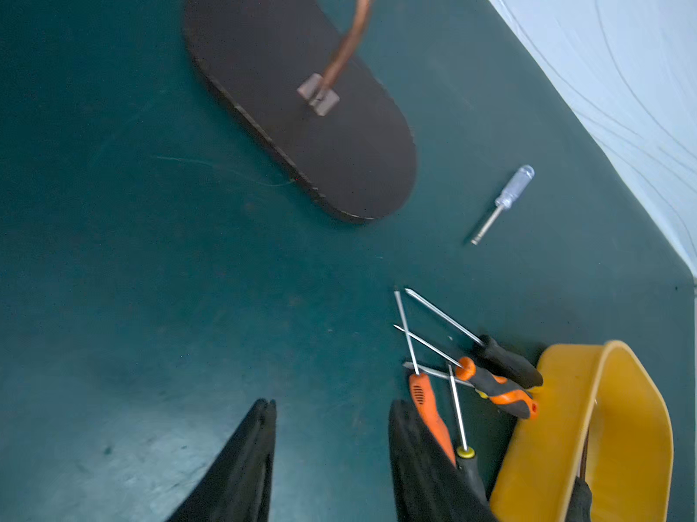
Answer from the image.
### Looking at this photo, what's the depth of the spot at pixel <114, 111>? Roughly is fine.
178 mm

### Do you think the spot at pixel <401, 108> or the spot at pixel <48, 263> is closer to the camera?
the spot at pixel <48, 263>

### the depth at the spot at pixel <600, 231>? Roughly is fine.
467 mm

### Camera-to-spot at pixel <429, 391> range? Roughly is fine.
261 mm

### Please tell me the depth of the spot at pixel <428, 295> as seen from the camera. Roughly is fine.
285 mm

